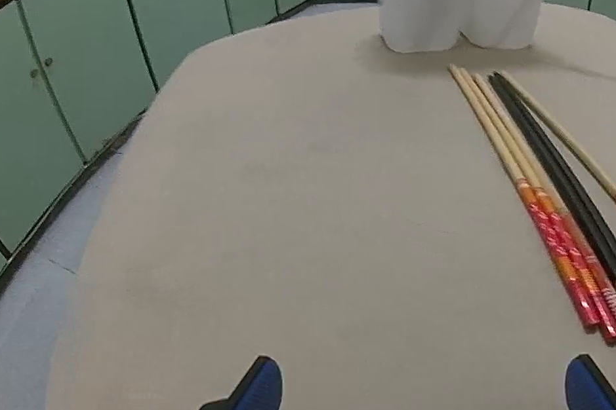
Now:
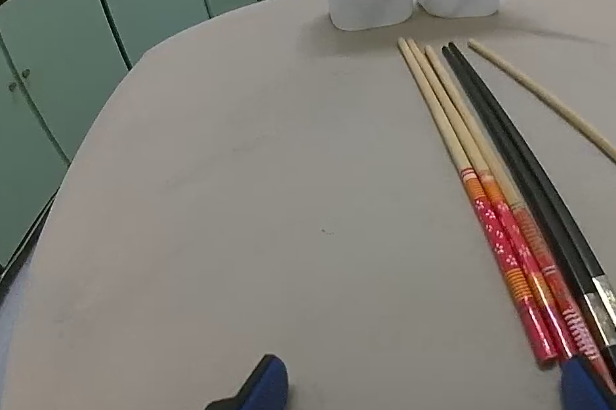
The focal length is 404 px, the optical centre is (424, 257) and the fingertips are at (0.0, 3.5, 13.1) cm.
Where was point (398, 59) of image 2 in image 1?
[450, 83]
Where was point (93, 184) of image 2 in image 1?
[151, 179]
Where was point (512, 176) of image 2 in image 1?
[557, 188]
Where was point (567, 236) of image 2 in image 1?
[602, 235]
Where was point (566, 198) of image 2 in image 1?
[598, 208]
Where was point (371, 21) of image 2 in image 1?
[421, 46]
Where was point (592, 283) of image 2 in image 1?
out of view
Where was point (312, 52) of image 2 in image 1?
[367, 70]
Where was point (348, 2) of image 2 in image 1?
[403, 27]
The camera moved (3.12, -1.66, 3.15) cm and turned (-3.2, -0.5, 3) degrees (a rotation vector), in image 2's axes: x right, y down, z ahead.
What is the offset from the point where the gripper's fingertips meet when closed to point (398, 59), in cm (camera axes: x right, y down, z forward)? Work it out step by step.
In image 1: (450, 83)
Lens distortion: too large to triangulate
Estimated depth ≈ 23.9 cm
Right of the camera ≈ -1.7 cm
Down from the camera ≈ -12.9 cm
From the fingertips = (right, down, depth) - fingertips = (-1.7, -12.9, 23.9) - (0.0, 3.5, 13.1) = (-1.7, -16.4, 10.8) cm
If I closed now, would that point be between the fingertips? no
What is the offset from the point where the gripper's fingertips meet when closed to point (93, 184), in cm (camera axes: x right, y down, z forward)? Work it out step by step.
In image 1: (151, 179)
Lens distortion: too large to triangulate
Estimated depth ≈ 19.1 cm
Right of the camera ≈ -21.2 cm
Down from the camera ≈ -4.7 cm
From the fingertips = (right, down, depth) - fingertips = (-21.2, -4.7, 19.1) - (0.0, 3.5, 13.1) = (-21.2, -8.2, 6.0) cm
If I closed now, would that point be between the fingertips? no
